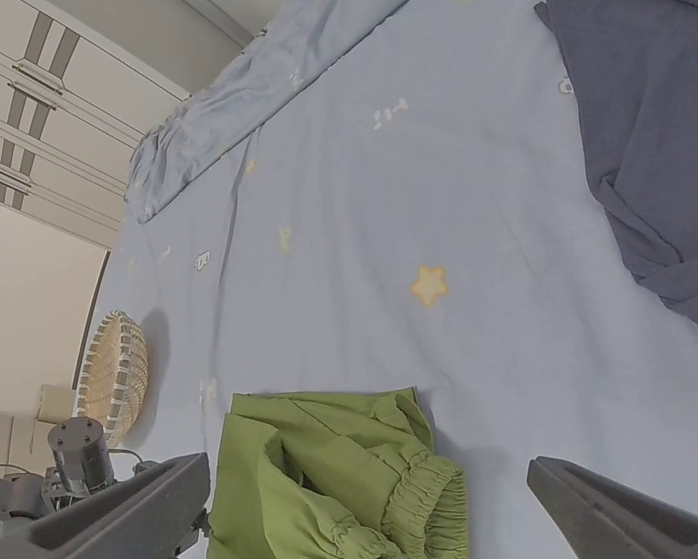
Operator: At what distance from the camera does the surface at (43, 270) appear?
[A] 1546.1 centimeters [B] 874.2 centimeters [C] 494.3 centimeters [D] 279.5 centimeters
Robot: [D]
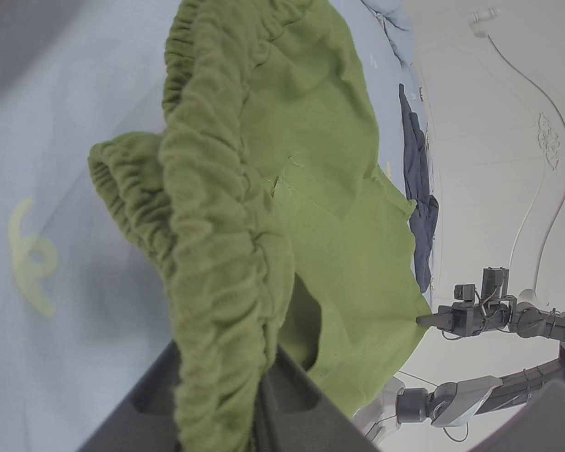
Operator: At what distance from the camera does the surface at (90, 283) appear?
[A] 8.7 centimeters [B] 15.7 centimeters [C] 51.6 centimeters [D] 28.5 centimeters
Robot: [A]
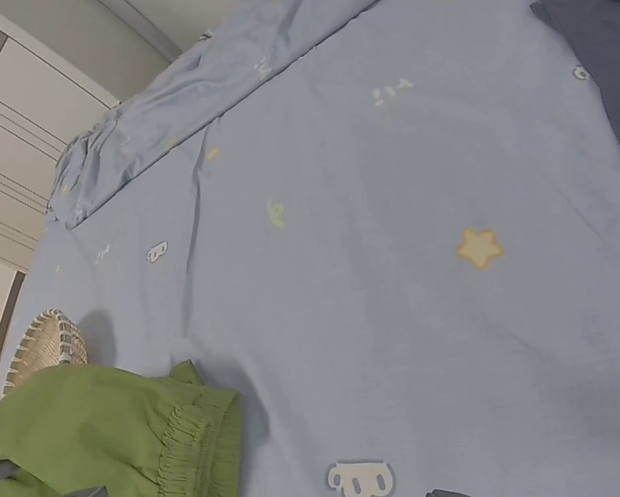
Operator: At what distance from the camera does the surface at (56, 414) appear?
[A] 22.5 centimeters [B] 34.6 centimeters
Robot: [A]
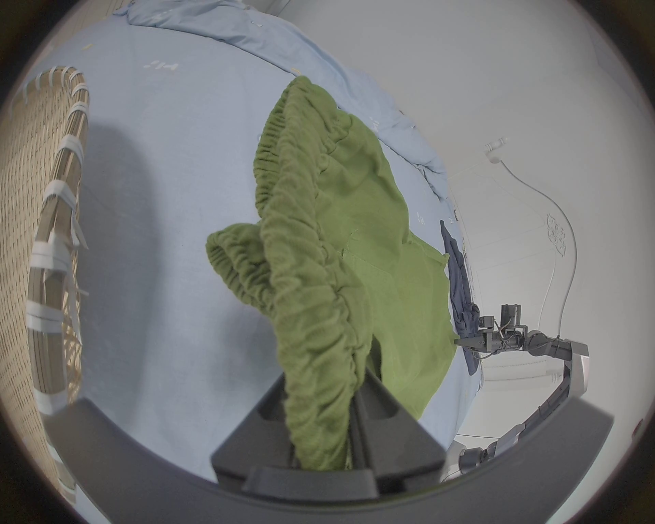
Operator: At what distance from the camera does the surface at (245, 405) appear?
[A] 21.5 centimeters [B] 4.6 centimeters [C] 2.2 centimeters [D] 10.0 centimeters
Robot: [D]
